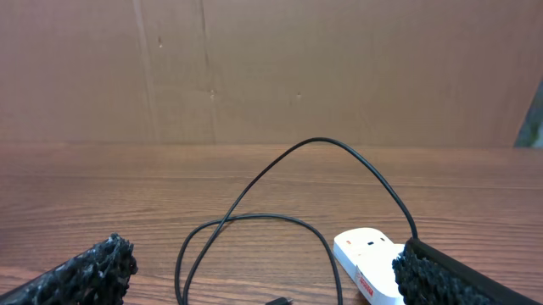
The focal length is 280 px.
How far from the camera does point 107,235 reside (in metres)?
0.373

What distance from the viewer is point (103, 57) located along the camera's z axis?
0.599m

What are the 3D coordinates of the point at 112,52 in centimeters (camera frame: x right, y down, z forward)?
(-34.0, -21.6, 59.3)

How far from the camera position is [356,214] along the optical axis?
1.319 feet

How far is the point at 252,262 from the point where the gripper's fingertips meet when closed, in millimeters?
253

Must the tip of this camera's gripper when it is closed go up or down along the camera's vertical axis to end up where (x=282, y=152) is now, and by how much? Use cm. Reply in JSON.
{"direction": "up", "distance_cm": 3.3}

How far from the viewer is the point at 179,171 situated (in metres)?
0.532

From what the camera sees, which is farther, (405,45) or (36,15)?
(36,15)

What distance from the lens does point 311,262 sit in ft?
1.069

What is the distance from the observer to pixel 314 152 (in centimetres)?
59.6

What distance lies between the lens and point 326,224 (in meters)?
0.384

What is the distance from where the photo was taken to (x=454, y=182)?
1.557 ft

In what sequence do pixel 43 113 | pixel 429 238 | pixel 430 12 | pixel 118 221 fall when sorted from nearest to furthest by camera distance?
1. pixel 429 238
2. pixel 118 221
3. pixel 430 12
4. pixel 43 113

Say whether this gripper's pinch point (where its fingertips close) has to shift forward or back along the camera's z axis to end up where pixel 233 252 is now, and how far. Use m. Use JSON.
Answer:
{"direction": "forward", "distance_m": 0.246}

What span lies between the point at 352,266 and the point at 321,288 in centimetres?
4.1

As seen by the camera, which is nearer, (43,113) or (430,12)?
(430,12)

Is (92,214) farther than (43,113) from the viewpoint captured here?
No

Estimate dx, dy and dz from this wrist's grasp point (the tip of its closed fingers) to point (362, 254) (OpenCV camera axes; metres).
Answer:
(0.102, 0.078, 0.204)

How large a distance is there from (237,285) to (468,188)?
40.8 cm

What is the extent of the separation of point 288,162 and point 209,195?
0.589 ft

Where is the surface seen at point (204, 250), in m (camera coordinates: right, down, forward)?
(-0.080, 0.124, 0.344)

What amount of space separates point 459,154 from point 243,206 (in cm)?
46.3

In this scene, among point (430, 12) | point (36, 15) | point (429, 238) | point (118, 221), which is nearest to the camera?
point (429, 238)

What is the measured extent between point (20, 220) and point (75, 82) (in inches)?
13.86

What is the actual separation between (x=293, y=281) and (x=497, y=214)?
0.321 metres

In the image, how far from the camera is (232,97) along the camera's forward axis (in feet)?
1.989

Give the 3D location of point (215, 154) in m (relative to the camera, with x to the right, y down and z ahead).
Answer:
(-0.115, 0.007, 0.595)
